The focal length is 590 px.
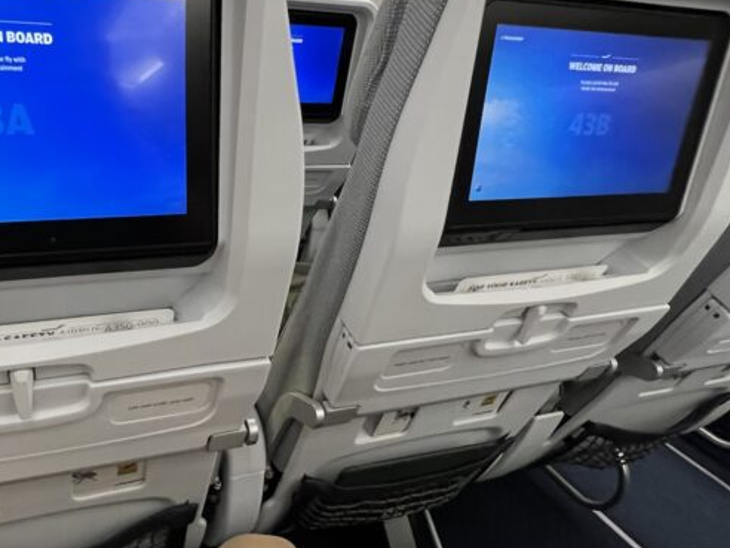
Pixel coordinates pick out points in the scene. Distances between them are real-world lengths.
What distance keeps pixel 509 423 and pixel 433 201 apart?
765 millimetres

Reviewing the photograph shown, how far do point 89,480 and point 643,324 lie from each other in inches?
42.9

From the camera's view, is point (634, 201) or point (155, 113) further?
point (634, 201)

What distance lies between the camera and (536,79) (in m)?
0.96

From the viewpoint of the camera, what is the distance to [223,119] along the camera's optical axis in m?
0.71

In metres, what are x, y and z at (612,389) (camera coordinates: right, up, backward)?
(0.60, -0.30, -1.62)

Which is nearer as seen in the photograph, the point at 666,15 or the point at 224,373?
the point at 224,373

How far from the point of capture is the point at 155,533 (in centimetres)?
102

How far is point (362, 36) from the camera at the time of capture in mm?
2370

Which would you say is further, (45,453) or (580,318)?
(580,318)

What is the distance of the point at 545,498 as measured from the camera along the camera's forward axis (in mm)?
2363

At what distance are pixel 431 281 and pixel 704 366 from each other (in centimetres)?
93

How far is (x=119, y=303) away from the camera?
30.6 inches

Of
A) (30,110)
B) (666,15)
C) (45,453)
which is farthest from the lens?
(666,15)

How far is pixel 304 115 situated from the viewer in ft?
8.43

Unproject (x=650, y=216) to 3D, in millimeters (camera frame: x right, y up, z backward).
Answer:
(485, 95, -1167)

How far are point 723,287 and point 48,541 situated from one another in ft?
4.94

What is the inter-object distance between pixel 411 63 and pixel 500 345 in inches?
20.2

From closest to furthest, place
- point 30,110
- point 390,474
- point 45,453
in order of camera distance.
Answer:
point 30,110 → point 45,453 → point 390,474

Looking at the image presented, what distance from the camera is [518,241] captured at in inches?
43.6

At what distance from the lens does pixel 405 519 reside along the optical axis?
1.78 m

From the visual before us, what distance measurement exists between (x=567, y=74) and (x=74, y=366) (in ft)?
2.73

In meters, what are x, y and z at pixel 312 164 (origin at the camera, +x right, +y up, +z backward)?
(-0.23, 0.43, -2.39)
